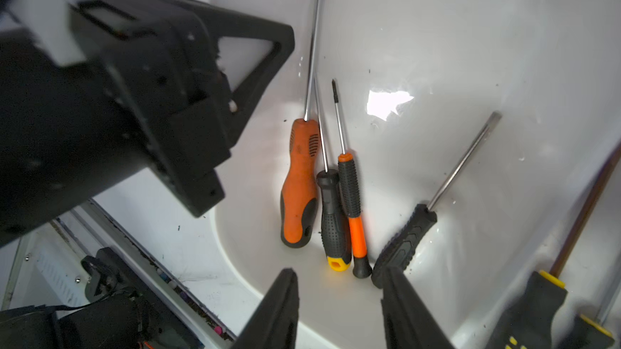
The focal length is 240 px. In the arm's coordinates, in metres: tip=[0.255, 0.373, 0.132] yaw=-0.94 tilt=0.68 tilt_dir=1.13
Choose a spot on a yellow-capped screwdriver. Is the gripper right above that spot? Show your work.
Yellow-capped screwdriver: at (332, 219)
Going straight down, the gripper lands at: (386, 228)
Error right in the image ≈ -0.037 m
Error up in the image ≈ 0.007 m
Image right, in the arm's axes = (cos(yaw), sin(yaw)) = (cos(-0.94), sin(-0.94)) = (0.590, -0.808)
Image up, in the arm's axes = (-sin(yaw), cos(yaw)) = (0.808, 0.590)
Move = error right × image right + error up × image up = -0.037 × (0.590, -0.808) + 0.007 × (0.808, 0.590) = (-0.016, 0.034) m
Goal = tip + move = (0.255, 0.373) + (-0.016, 0.034) = (0.239, 0.407) m
Distance to move = √((-0.016)² + 0.034²) = 0.038 m
Lined up (within 0.02 m)? 0.038 ≥ 0.02, so no
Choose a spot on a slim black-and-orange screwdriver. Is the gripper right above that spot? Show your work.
Slim black-and-orange screwdriver: at (351, 201)
Going straight down, the gripper lands at: (386, 228)
Error right in the image ≈ -0.022 m
Error up in the image ≈ 0.020 m
Image right, in the arm's axes = (cos(yaw), sin(yaw)) = (cos(-0.94), sin(-0.94)) = (0.590, -0.808)
Image up, in the arm's axes = (-sin(yaw), cos(yaw)) = (0.808, 0.590)
Move = error right × image right + error up × image up = -0.022 × (0.590, -0.808) + 0.020 × (0.808, 0.590) = (0.003, 0.030) m
Goal = tip + move = (0.255, 0.373) + (0.003, 0.030) = (0.258, 0.403) m
Distance to move = √(0.003² + 0.030²) = 0.030 m
Lined up (within 0.02 m)? 0.030 ≥ 0.02, so no
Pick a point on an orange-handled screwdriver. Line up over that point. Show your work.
Orange-handled screwdriver: at (299, 187)
Going straight down, the gripper lands at: (386, 228)
Error right in the image ≈ -0.061 m
Error up in the image ≈ 0.031 m
Image right, in the arm's axes = (cos(yaw), sin(yaw)) = (cos(-0.94), sin(-0.94)) = (0.590, -0.808)
Image up, in the arm's axes = (-sin(yaw), cos(yaw)) = (0.808, 0.590)
Move = error right × image right + error up × image up = -0.061 × (0.590, -0.808) + 0.031 × (0.808, 0.590) = (-0.011, 0.068) m
Goal = tip + move = (0.255, 0.373) + (-0.011, 0.068) = (0.244, 0.441) m
Distance to move = √((-0.011)² + 0.068²) = 0.069 m
Lined up already (within 0.02 m)? 0.069 ≥ 0.02, so no
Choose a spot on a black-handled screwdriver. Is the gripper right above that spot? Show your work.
Black-handled screwdriver: at (405, 242)
Going straight down, the gripper lands at: (386, 228)
Error right in the image ≈ 0.016 m
Error up in the image ≈ -0.005 m
Image right, in the arm's axes = (cos(yaw), sin(yaw)) = (cos(-0.94), sin(-0.94)) = (0.590, -0.808)
Image up, in the arm's axes = (-sin(yaw), cos(yaw)) = (0.808, 0.590)
Move = error right × image right + error up × image up = 0.016 × (0.590, -0.808) + (-0.005) × (0.808, 0.590) = (0.005, -0.016) m
Goal = tip + move = (0.255, 0.373) + (0.005, -0.016) = (0.260, 0.357) m
Distance to move = √(0.005² + (-0.016)²) = 0.017 m
Lined up (within 0.02 m)? 0.017 < 0.02, so yes
